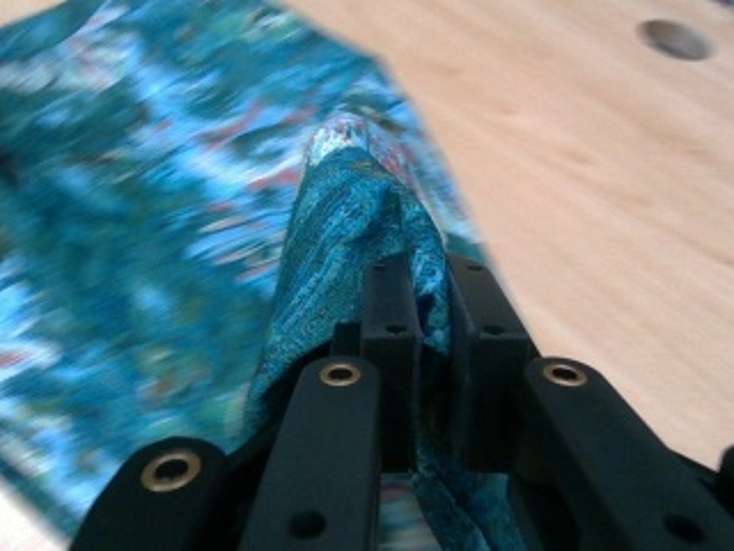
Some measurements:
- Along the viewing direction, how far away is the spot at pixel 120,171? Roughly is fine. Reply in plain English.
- Its depth is about 21 cm.
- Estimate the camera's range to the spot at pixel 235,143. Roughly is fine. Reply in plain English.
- Roughly 23 cm.
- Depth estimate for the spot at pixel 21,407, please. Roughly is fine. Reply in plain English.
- Maybe 15 cm.
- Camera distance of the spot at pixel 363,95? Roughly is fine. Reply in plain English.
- It's 26 cm away.
